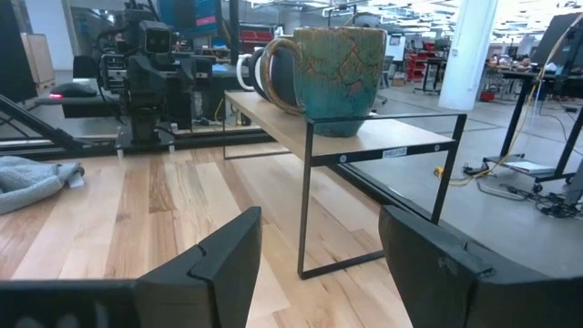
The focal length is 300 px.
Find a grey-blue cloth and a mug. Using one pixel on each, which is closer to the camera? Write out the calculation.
Grey-blue cloth: pixel (33, 179), depth ≈ 45.4 cm
Mug: pixel (339, 53), depth ≈ 28.9 cm
Compare the depths: 28.9 < 45.4
Closer to the camera: mug
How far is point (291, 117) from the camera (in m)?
0.425
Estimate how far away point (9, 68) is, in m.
3.102
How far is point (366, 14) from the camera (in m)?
4.608
